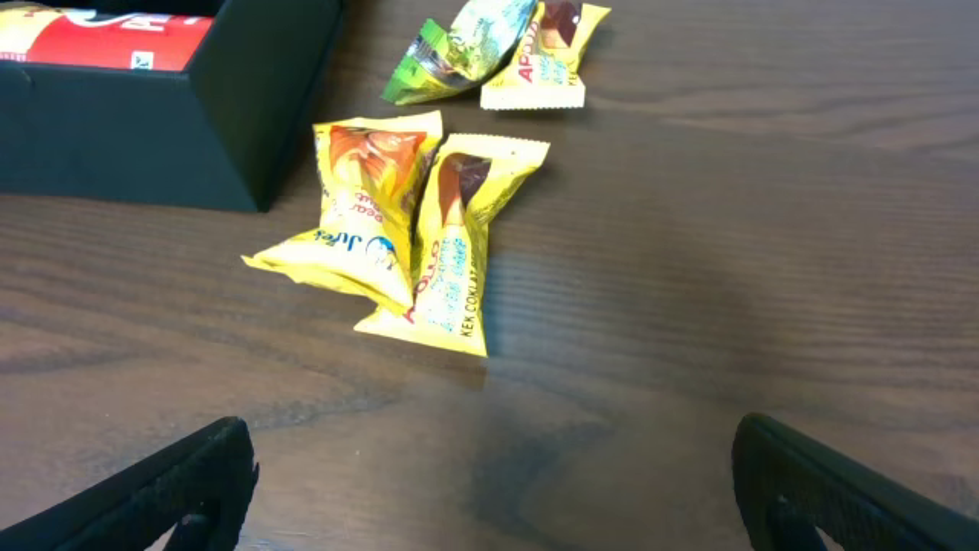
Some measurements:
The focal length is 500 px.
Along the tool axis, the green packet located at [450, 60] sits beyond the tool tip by 8.2 in.
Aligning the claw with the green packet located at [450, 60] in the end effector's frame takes 0.8 in left and 2.6 in up.
